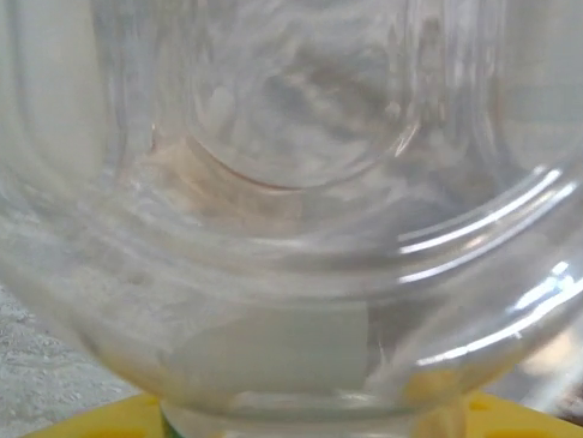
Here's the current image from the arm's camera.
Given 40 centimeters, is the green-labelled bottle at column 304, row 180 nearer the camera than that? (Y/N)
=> Y
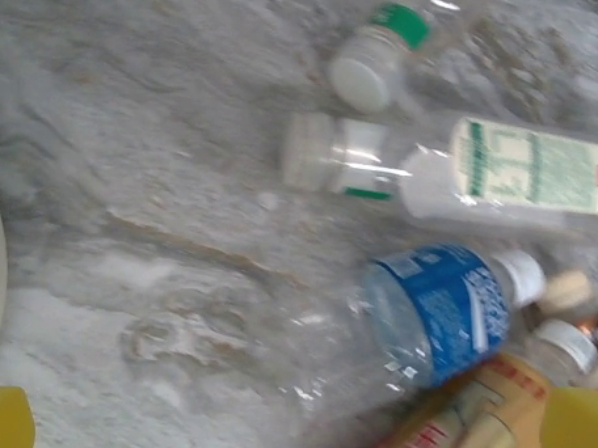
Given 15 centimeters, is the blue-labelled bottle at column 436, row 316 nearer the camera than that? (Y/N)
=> N
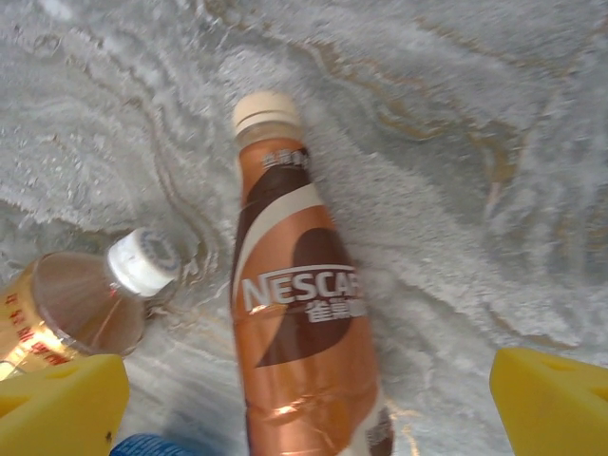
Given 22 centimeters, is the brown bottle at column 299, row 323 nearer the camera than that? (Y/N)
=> Y
